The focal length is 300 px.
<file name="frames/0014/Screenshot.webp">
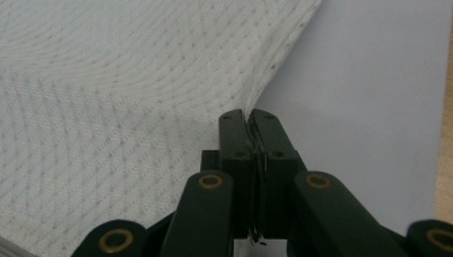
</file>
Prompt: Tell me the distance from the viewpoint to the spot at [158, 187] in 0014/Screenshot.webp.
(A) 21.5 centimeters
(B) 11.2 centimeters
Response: (B) 11.2 centimeters

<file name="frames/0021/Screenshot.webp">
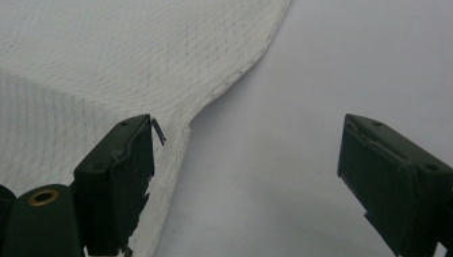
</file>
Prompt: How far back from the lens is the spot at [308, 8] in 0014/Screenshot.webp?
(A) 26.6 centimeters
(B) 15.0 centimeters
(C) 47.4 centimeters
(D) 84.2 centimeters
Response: (B) 15.0 centimeters

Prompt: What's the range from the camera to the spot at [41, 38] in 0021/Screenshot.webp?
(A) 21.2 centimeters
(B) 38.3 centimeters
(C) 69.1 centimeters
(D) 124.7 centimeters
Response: (A) 21.2 centimeters

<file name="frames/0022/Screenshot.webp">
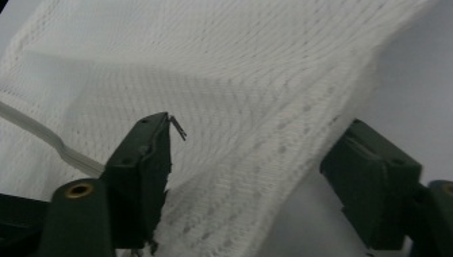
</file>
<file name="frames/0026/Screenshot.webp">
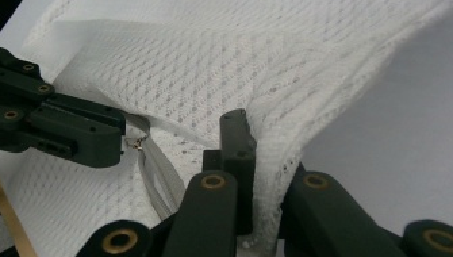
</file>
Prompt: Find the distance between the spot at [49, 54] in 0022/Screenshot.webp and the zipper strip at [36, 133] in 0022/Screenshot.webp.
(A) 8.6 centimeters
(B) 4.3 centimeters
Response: (A) 8.6 centimeters

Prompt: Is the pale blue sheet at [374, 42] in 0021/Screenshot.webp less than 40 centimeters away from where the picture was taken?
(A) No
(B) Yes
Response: (B) Yes

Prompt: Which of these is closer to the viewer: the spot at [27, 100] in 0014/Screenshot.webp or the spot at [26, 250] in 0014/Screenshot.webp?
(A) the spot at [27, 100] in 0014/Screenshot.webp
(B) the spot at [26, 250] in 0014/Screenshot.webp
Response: (B) the spot at [26, 250] in 0014/Screenshot.webp

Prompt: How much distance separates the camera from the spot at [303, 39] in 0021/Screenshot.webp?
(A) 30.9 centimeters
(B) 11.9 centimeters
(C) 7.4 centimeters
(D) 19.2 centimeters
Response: (D) 19.2 centimeters

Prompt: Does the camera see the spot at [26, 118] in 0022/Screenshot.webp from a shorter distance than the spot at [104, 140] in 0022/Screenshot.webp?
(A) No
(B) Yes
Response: (A) No

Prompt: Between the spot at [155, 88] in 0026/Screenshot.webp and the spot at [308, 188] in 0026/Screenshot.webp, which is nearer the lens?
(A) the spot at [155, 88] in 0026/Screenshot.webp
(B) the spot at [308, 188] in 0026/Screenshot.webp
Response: (B) the spot at [308, 188] in 0026/Screenshot.webp

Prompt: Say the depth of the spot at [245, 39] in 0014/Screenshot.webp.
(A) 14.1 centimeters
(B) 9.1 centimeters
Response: (A) 14.1 centimeters

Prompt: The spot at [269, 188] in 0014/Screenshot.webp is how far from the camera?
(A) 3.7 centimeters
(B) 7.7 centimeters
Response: (B) 7.7 centimeters

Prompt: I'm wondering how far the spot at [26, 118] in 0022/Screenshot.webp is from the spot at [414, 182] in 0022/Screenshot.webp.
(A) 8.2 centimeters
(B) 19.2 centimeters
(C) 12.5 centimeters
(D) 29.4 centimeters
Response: (D) 29.4 centimeters

